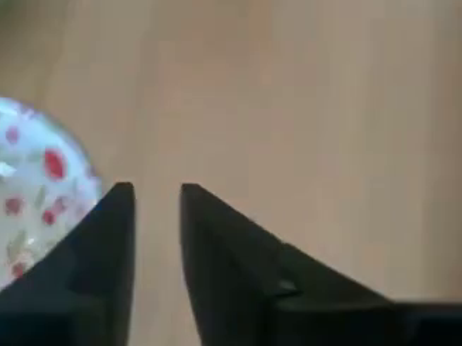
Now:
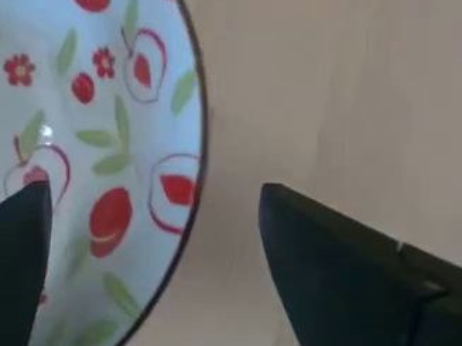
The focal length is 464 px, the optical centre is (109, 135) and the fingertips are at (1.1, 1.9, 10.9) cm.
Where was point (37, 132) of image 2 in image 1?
[21, 242]
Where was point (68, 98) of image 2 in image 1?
[40, 222]
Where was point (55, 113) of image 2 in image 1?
[32, 231]
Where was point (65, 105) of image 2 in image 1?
[38, 226]
